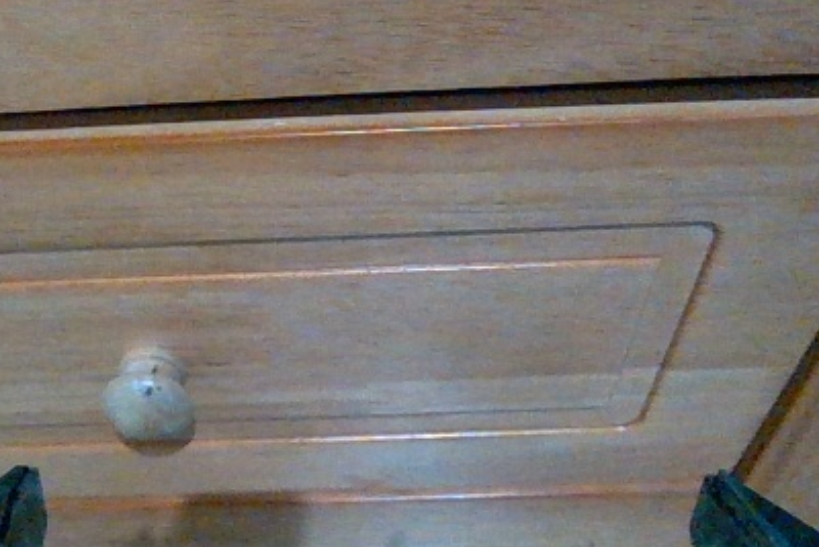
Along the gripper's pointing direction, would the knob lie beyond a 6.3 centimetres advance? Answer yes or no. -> Yes
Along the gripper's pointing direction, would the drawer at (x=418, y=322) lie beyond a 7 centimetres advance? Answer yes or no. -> Yes
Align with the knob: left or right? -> Left
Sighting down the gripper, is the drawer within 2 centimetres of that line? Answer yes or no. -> No
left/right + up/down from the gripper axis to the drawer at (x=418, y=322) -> Right: 2.6 centimetres and down: 4.1 centimetres
